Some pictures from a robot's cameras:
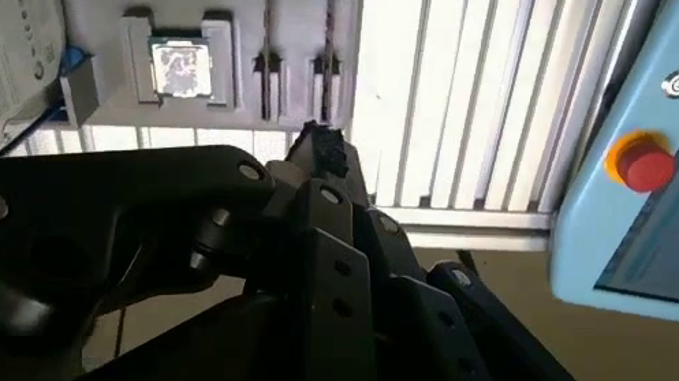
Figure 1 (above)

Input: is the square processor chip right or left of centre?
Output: left
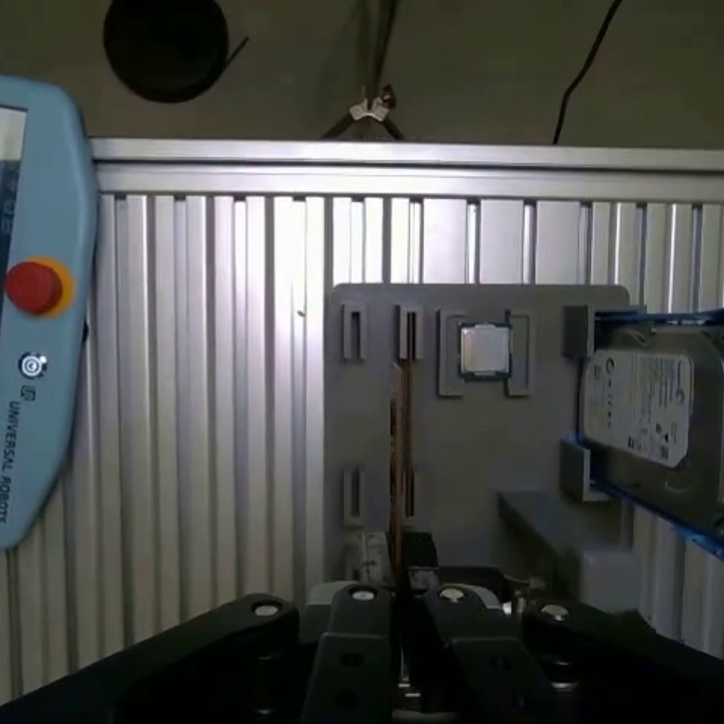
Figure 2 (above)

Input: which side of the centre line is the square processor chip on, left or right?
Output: right
